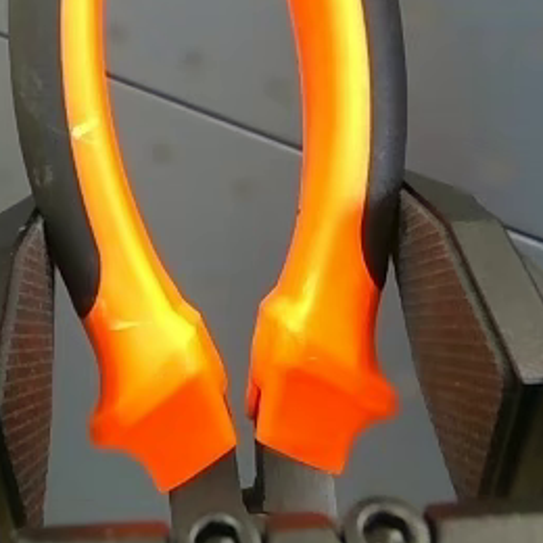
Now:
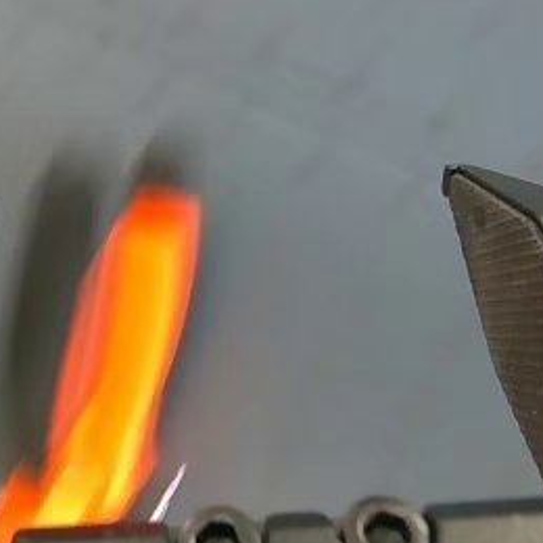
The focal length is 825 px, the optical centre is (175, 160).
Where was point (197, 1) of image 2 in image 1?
hidden
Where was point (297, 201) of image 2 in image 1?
hidden
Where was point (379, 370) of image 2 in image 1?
out of view
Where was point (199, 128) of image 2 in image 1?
hidden
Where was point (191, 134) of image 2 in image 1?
hidden
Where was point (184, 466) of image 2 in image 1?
out of view
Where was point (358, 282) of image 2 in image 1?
out of view
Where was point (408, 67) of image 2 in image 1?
out of view
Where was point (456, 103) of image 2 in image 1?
out of view
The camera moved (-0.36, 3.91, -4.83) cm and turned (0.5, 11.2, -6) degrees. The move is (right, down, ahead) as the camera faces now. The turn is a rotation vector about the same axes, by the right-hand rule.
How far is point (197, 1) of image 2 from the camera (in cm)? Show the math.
Match in image 1: hidden, so can't triangulate
Depth by eye ~ 25.8 cm
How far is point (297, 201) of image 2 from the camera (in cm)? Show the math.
Match in image 1: hidden, so can't triangulate
Depth by eye ~ 23.6 cm
